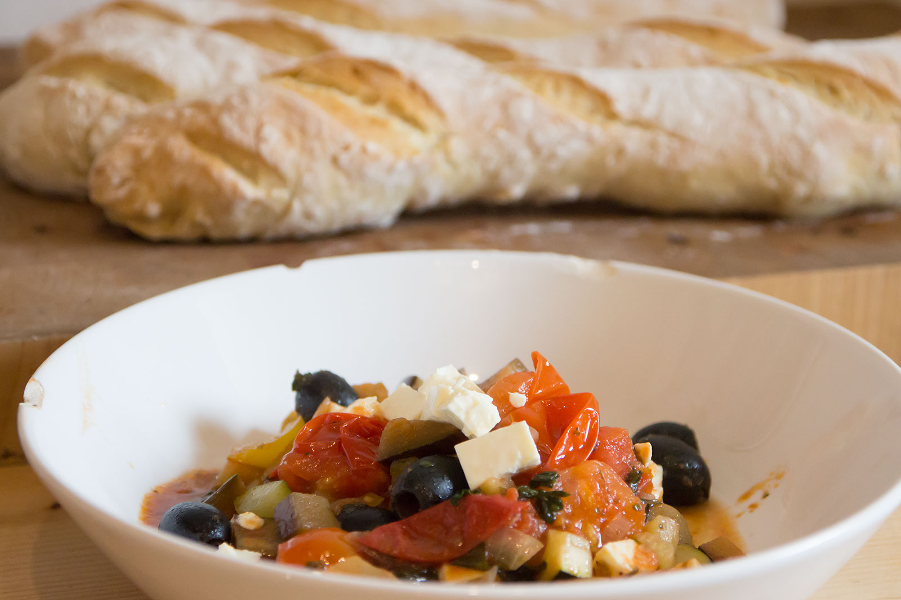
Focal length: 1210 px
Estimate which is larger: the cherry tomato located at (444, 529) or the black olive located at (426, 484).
cherry tomato
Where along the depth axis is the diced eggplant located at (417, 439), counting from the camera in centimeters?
32.0
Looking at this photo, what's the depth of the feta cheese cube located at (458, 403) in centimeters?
31.3
